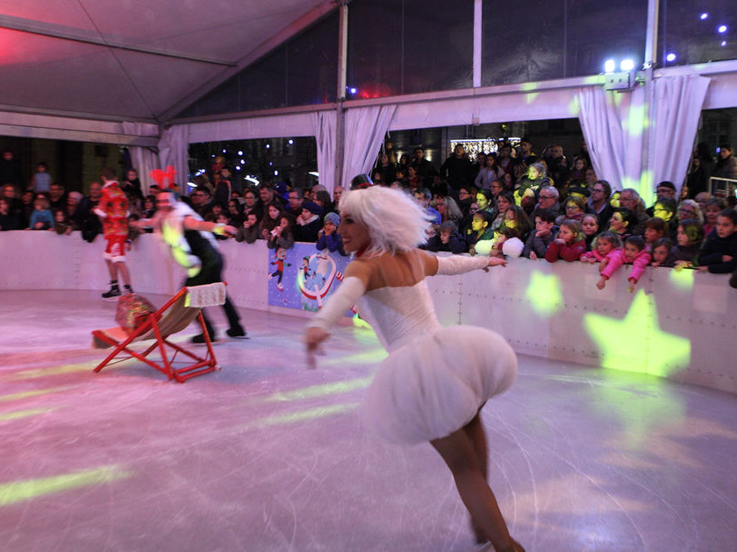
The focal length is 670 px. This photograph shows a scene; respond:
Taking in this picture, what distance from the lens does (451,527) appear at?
3.21 meters

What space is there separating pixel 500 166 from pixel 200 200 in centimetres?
540

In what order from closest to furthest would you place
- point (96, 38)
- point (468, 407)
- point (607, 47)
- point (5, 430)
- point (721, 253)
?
point (468, 407) → point (5, 430) → point (721, 253) → point (607, 47) → point (96, 38)

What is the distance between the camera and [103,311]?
9621 millimetres

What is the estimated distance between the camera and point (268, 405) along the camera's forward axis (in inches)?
206

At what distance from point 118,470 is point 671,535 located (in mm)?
2986

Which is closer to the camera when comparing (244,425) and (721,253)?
(244,425)

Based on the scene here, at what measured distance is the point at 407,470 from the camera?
3.92 metres

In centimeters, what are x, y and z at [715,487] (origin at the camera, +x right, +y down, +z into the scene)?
(192, 117, 367)

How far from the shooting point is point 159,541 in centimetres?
308

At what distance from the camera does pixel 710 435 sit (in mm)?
4524

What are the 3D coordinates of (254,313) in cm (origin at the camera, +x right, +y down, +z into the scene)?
(-164, 54, 965)

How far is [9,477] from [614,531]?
327 cm

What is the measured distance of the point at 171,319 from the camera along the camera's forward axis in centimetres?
603

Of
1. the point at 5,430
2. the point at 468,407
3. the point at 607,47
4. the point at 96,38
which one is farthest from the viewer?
the point at 96,38

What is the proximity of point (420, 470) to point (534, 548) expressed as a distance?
3.39 ft

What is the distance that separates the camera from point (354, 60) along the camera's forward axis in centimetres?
1172

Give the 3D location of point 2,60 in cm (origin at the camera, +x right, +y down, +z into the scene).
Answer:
(-622, -366, 1149)

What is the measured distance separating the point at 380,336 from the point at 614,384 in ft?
12.0

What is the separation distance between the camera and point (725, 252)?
5580 millimetres

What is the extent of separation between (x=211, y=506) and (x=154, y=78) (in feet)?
37.5

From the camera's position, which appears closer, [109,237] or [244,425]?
[244,425]

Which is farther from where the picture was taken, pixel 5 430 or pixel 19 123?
pixel 19 123
